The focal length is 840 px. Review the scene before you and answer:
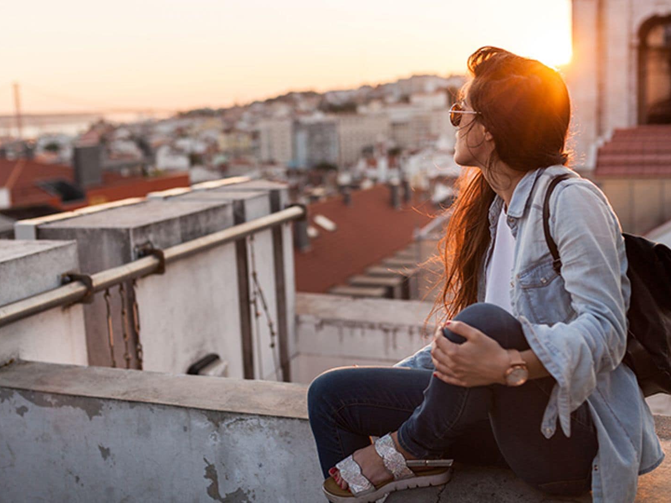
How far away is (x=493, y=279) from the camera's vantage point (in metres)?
2.56

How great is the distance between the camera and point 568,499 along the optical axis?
2.39 metres

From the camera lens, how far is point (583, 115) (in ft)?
61.0

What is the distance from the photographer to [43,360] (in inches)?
147

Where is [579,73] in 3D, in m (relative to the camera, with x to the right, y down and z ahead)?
(5.29, -3.86, 18.39)

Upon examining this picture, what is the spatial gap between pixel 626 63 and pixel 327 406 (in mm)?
17228

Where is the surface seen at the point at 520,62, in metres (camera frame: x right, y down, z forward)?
(0.49, -0.50, 2.25)

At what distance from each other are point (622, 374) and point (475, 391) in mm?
388

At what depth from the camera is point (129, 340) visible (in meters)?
4.84

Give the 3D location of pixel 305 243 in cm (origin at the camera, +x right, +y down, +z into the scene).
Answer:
(-71, -18, 2021)

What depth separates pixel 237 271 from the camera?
6.27 m

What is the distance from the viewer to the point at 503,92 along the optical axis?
225 cm

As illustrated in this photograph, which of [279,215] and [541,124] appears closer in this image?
[541,124]

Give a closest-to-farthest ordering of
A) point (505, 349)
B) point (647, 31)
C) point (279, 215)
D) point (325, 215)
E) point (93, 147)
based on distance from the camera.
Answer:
point (505, 349)
point (279, 215)
point (647, 31)
point (325, 215)
point (93, 147)

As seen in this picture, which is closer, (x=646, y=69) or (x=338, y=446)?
(x=338, y=446)

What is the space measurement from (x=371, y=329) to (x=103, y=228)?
124 inches

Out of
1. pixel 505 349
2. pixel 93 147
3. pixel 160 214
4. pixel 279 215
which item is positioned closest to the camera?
pixel 505 349

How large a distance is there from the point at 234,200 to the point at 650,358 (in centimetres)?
437

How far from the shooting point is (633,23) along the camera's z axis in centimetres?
1766

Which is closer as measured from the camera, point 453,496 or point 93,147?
point 453,496

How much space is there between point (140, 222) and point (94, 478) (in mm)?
1985

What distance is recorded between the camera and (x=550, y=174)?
2.23 meters

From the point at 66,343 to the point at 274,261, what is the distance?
3.13 metres
